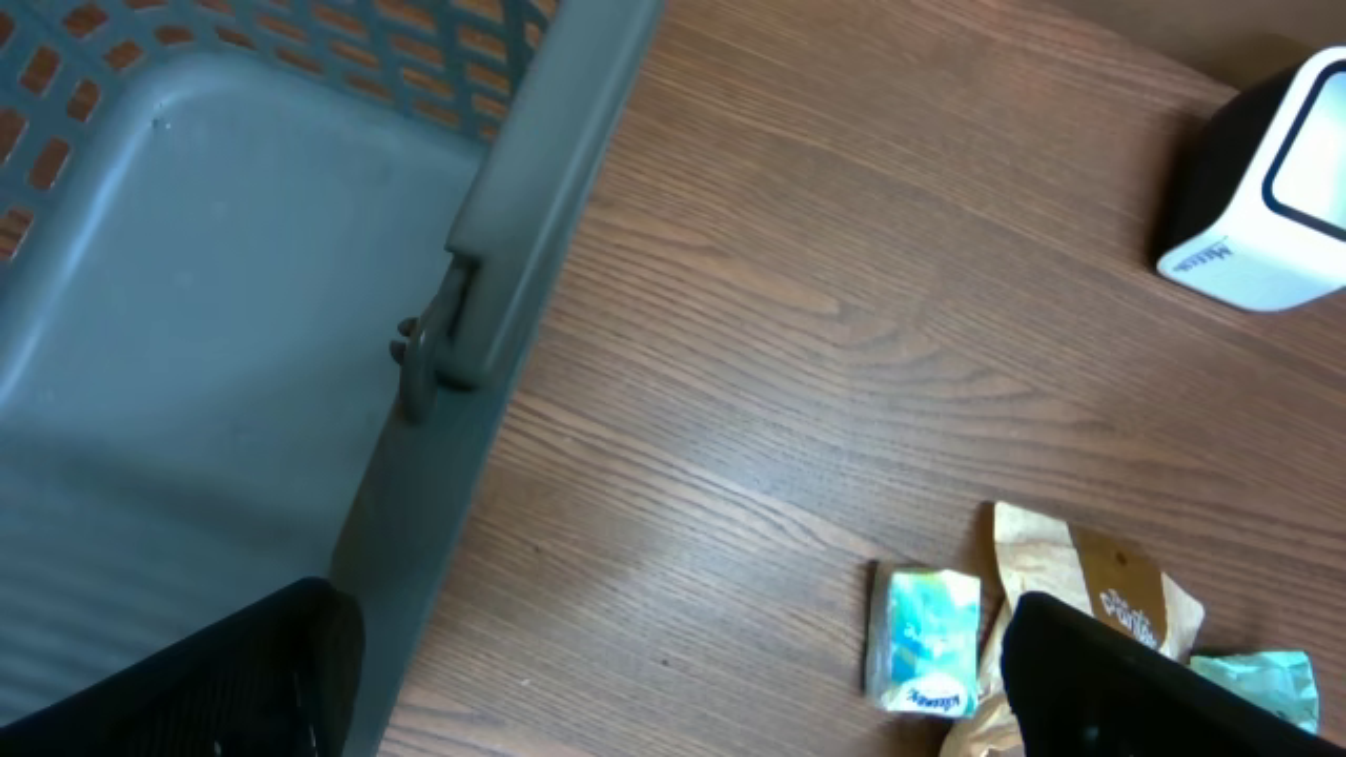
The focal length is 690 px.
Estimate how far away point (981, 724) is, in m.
0.355
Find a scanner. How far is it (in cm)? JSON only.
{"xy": [1273, 179], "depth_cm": 37.3}
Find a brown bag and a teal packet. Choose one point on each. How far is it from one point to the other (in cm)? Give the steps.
Brown bag: pixel (1094, 589), depth ≈ 35.9 cm
Teal packet: pixel (930, 638), depth ≈ 35.1 cm
Offset in the image plane ≈ 9.3 cm
Depth offset = 35.9 − 35.1 = 0.8 cm
Distance = √(offset in the image plane² + depth offset²) = √(9.3² + 0.8²) = 9.3 cm
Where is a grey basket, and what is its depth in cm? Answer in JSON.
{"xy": [253, 274], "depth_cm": 34.0}
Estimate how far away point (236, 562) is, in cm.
32.2
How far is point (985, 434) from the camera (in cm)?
40.5
